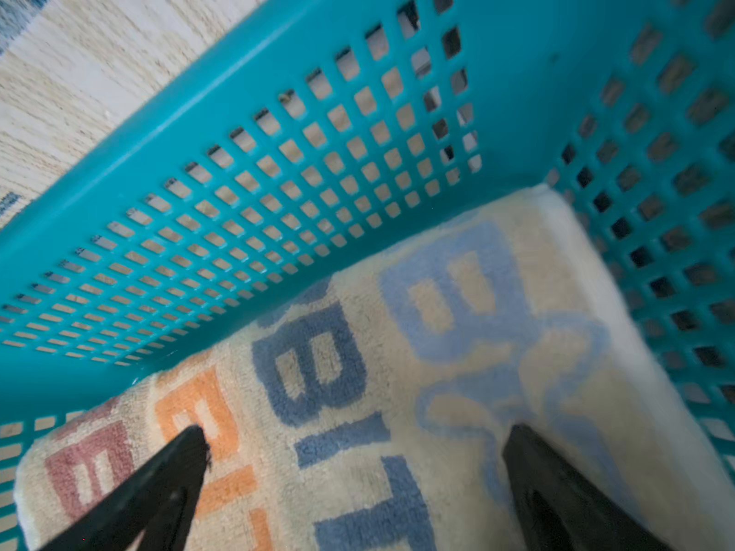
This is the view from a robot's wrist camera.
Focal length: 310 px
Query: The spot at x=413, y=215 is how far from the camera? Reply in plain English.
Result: Its depth is about 16.1 cm.
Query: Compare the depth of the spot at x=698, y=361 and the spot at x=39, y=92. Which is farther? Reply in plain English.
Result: Farther: the spot at x=39, y=92
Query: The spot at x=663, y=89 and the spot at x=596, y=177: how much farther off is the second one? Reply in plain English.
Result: I'd say 3.0 cm.
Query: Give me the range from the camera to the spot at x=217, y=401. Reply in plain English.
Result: 13.2 cm, roughly.
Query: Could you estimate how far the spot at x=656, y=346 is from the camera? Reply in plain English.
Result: It's about 11.2 cm away.
